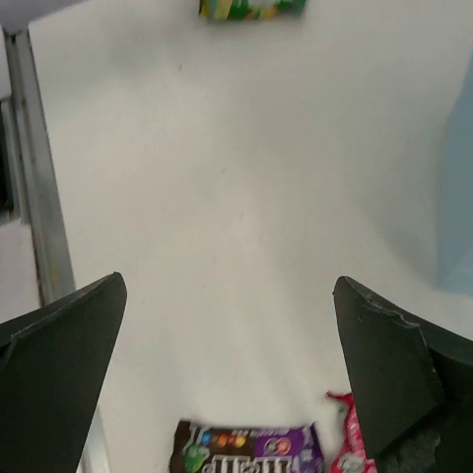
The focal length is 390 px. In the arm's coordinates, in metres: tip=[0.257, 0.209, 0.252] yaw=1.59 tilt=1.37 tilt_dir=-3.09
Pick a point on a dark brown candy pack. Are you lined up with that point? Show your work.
Dark brown candy pack: pixel (204, 448)
Spot straight below the gripper: (271, 377)
Error right in the image ≈ -0.055 m
Error up in the image ≈ -0.060 m
Image right, in the arm's axes = (cos(yaw), sin(yaw)) = (cos(1.59), sin(1.59)) = (-0.019, 1.000)
Image up, in the arm's axes = (-sin(yaw), cos(yaw)) = (-1.000, -0.019)
Move = error right * image right + error up * image up = -0.055 * (-0.019, 1.000) + (-0.060) * (-1.000, -0.019) = (0.061, -0.054) m
Goal = tip + move = (0.257, 0.209) + (0.061, -0.054) = (0.318, 0.155) m
Length of the move = sqrt(0.061^2 + (-0.054)^2) = 0.081 m
Lined up (within 0.02 m)? 0.081 >= 0.02, so no
